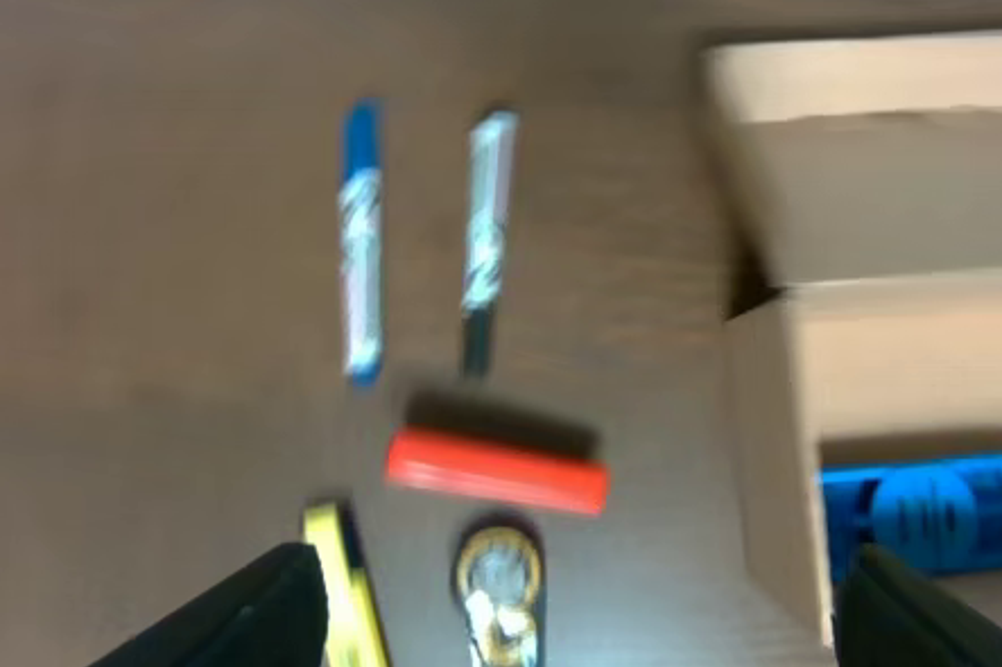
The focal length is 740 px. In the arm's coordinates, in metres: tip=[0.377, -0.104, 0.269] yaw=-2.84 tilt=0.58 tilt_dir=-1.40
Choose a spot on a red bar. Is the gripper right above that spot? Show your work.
Red bar: at (496, 471)
Spot straight below the gripper: (526, 458)
Error right in the image ~ -0.013 m
Error up in the image ~ -0.006 m
Image right, in the arm's axes = (cos(yaw), sin(yaw)) = (cos(-2.84), sin(-2.84)) = (-0.955, -0.297)
Image up, in the arm's axes = (-sin(yaw), cos(yaw)) = (0.297, -0.955)
Move = error right * image right + error up * image up = -0.013 * (-0.955, -0.297) + (-0.006) * (0.297, -0.955) = (0.011, 0.010) m
Target = tip + move = (0.377, -0.104) + (0.011, 0.010) = (0.388, -0.094) m
Distance to move = sqrt(0.011**2 + 0.010**2) = 0.015 m
Lined up (within 0.02 m)? 0.015 < 0.02, so yes
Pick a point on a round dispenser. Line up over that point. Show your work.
Round dispenser: at (498, 593)
Spot straight below the gripper: (526, 458)
Error right in the image ~ -0.011 m
Error up in the image ~ -0.067 m
Image right, in the arm's axes = (cos(yaw), sin(yaw)) = (cos(-2.84), sin(-2.84)) = (-0.955, -0.297)
Image up, in the arm's axes = (-sin(yaw), cos(yaw)) = (0.297, -0.955)
Move = error right * image right + error up * image up = -0.011 * (-0.955, -0.297) + (-0.067) * (0.297, -0.955) = (-0.009, 0.067) m
Target = tip + move = (0.377, -0.104) + (-0.009, 0.067) = (0.368, -0.037) m
Distance to move = sqrt((-0.009)**2 + 0.067**2) = 0.068 m
Lined up already (within 0.02 m)? 0.068 >= 0.02, so no
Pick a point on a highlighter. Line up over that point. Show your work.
Highlighter: at (353, 618)
Spot straight below the gripper: (526, 458)
Error right in the image ~ -0.079 m
Error up in the image ~ -0.077 m
Image right, in the arm's axes = (cos(yaw), sin(yaw)) = (cos(-2.84), sin(-2.84)) = (-0.955, -0.297)
Image up, in the arm's axes = (-sin(yaw), cos(yaw)) = (0.297, -0.955)
Move = error right * image right + error up * image up = -0.079 * (-0.955, -0.297) + (-0.077) * (0.297, -0.955) = (0.053, 0.097) m
Target = tip + move = (0.377, -0.104) + (0.053, 0.097) = (0.430, -0.007) m
Distance to move = sqrt(0.053**2 + 0.097**2) = 0.111 m
Lined up already (within 0.02 m)? 0.111 >= 0.02, so no
